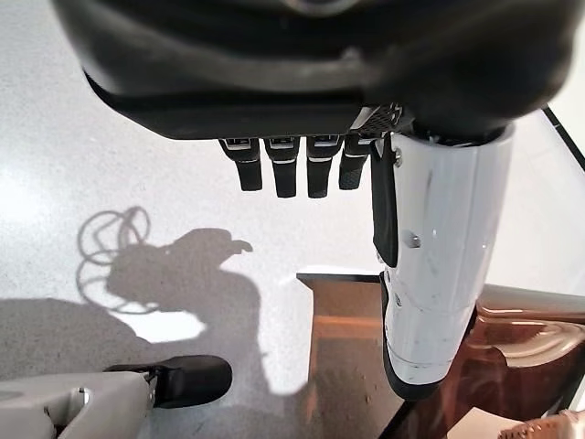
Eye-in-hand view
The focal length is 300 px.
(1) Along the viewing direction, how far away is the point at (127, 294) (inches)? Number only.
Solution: 18
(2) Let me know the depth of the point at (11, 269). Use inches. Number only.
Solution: 16
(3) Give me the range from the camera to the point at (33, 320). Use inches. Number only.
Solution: 15
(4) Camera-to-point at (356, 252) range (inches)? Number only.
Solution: 26
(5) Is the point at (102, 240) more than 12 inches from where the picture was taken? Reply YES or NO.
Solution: YES
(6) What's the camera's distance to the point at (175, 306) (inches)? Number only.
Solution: 18
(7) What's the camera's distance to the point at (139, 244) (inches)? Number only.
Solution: 19
